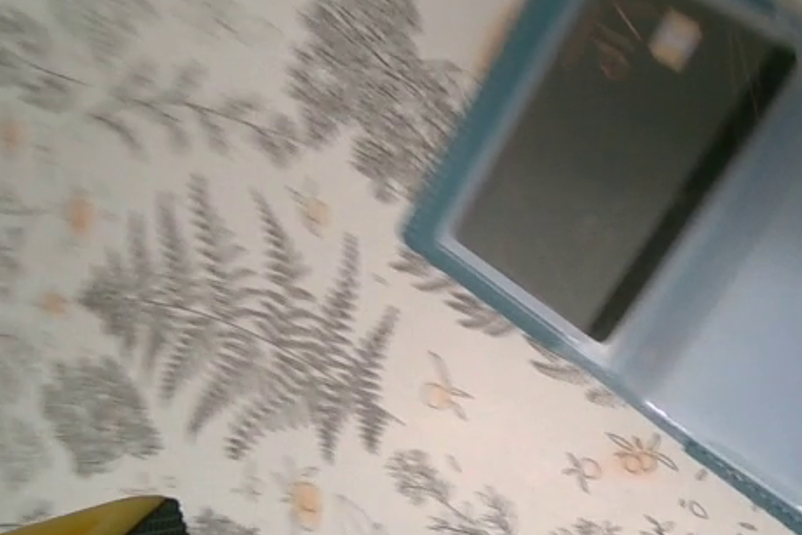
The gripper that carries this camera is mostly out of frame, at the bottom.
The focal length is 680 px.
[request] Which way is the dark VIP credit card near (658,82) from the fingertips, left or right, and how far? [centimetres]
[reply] 4.0 cm to the right.
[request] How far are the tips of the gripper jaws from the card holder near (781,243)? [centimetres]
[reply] 10.2 cm.
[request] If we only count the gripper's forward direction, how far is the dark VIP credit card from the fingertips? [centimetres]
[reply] 10.2 cm.
